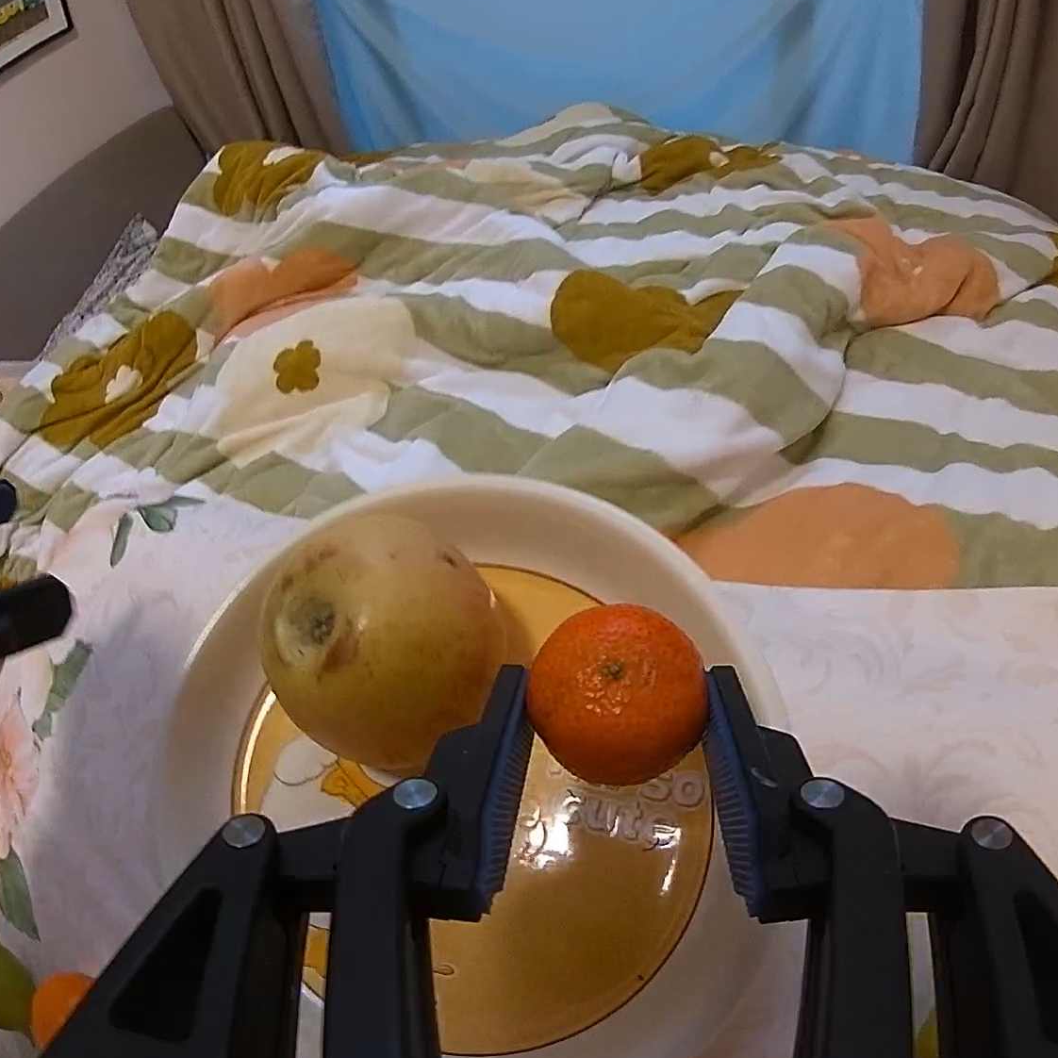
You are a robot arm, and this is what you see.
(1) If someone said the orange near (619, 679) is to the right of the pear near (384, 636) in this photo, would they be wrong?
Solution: no
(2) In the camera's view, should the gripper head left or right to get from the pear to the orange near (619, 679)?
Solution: right
